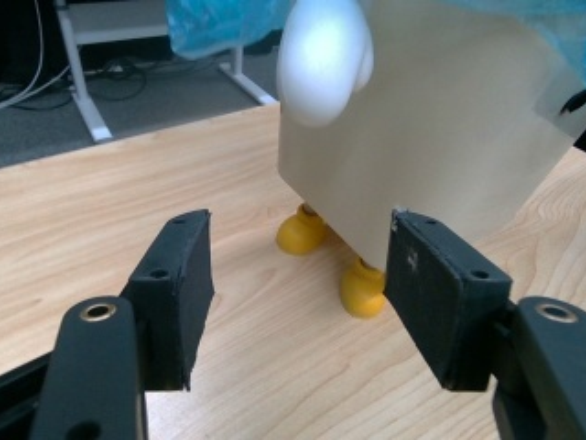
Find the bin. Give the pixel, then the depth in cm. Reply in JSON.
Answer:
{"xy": [431, 147], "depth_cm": 18.9}

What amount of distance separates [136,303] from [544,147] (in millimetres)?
218

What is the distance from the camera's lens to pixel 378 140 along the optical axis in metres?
0.20

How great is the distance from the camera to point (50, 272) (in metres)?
0.29

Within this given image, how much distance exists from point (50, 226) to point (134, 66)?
1.89 metres

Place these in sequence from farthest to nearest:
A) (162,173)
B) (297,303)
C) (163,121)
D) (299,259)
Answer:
(163,121) → (162,173) → (299,259) → (297,303)

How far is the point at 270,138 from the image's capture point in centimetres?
46.4

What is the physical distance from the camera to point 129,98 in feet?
5.65

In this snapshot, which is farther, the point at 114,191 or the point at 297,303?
the point at 114,191

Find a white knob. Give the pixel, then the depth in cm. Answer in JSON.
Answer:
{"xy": [325, 55], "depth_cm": 13.3}

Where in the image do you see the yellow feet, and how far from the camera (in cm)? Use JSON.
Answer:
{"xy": [361, 288], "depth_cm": 30.1}

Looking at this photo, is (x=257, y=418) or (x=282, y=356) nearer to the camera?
(x=257, y=418)

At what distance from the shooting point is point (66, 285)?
0.938 ft

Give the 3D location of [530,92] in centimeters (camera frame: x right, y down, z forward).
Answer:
(9.5, -5.1, 16.7)

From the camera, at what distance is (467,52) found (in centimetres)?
15.9

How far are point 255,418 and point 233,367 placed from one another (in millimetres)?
36

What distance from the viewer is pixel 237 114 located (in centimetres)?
49.4

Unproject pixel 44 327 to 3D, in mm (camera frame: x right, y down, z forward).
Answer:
(-171, 74, 260)

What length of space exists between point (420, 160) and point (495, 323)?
0.13m

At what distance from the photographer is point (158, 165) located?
0.40 m
